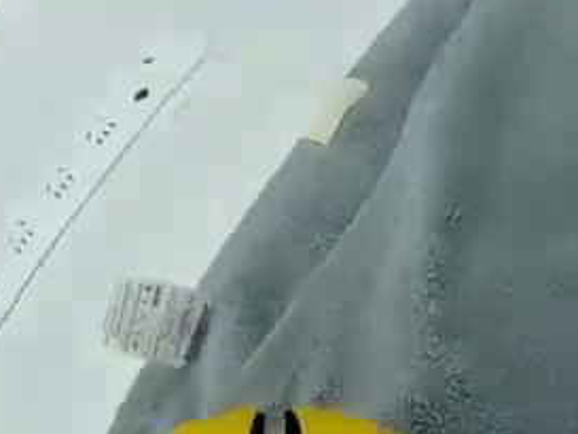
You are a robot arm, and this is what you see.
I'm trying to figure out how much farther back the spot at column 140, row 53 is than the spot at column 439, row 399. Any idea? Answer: 15.7 cm
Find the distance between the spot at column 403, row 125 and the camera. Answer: 19.4 cm
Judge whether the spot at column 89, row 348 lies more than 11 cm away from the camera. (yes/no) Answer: yes
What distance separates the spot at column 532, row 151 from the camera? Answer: 16.8 cm
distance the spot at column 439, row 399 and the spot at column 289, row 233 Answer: 9.0 cm
